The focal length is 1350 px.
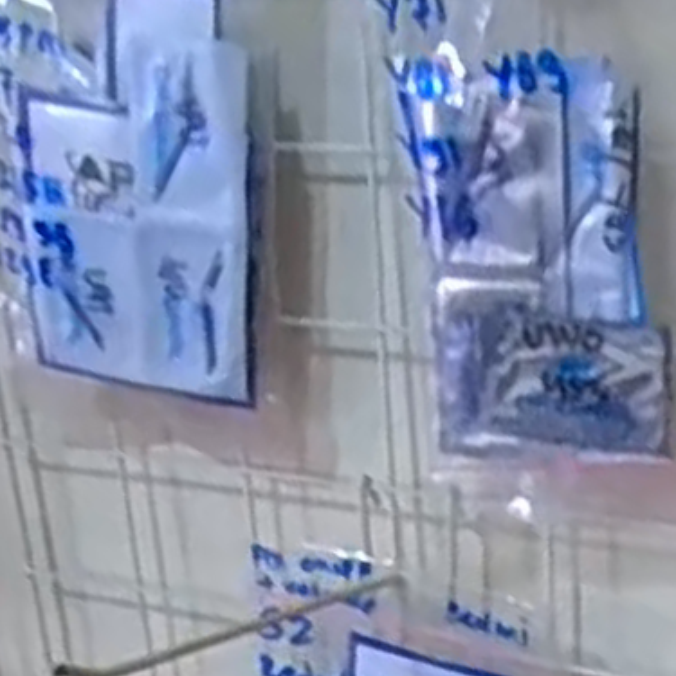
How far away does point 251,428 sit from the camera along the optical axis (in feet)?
1.614

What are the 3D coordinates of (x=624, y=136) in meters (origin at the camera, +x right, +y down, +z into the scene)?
(0.082, -0.058, 0.391)

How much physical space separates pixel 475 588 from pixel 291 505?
79mm

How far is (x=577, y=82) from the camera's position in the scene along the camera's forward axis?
15.17 inches

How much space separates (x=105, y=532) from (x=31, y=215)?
0.140 m

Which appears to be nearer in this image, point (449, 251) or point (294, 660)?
point (449, 251)

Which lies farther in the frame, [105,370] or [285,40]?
[105,370]

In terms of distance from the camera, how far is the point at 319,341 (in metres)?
0.477

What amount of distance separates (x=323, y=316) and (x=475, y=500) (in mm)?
83

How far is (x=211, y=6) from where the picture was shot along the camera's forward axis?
1.469ft

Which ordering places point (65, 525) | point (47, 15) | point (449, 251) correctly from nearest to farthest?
point (449, 251), point (47, 15), point (65, 525)

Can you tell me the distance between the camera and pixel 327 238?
470 millimetres

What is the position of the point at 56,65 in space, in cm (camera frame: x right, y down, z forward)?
(-9.5, -9.1, 47.3)

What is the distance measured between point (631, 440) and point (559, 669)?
10.3cm

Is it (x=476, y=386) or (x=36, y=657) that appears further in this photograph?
(x=36, y=657)

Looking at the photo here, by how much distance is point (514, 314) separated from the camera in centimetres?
41.4

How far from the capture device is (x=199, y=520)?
1.764ft

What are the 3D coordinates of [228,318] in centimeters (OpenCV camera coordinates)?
(-3.7, -0.6, 46.3)

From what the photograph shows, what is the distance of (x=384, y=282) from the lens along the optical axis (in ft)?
1.510

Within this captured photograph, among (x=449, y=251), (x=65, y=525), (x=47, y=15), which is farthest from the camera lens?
(x=65, y=525)

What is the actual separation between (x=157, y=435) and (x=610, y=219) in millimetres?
215

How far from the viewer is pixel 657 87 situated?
400 mm

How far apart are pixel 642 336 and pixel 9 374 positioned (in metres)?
0.260
